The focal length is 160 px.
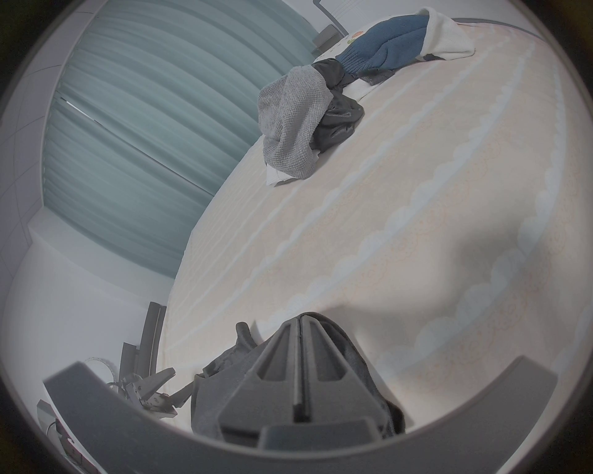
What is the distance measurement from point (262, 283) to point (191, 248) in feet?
2.965

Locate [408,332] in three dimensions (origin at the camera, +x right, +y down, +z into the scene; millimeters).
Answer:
(66, 56, 74)

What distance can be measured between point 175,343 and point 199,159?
54.11 inches

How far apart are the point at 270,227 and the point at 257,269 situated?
0.221 feet

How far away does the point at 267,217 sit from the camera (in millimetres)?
265

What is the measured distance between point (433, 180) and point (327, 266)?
0.374 feet

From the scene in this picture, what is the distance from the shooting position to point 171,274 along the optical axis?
6.583 feet

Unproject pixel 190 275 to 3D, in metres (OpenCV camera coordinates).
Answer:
(-0.418, 0.150, 0.555)

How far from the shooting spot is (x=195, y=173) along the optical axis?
48.98 inches

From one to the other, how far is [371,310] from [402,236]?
0.184 ft

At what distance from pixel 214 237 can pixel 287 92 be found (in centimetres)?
45.7

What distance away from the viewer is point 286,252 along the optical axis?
0.617 feet

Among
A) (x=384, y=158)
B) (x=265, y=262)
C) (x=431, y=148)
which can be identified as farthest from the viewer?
(x=265, y=262)

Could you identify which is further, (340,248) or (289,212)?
(289,212)

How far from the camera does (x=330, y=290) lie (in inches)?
4.97

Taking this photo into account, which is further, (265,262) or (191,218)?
(191,218)

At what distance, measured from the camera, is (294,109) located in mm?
177

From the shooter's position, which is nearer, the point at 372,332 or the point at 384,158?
the point at 372,332

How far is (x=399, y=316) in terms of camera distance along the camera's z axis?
0.082 m

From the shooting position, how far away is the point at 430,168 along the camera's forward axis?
0.102 metres

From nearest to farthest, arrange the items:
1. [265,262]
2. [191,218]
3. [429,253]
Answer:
[429,253], [265,262], [191,218]

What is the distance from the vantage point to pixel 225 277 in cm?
28.7

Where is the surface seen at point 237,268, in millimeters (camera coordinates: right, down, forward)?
(-101, 52, 265)
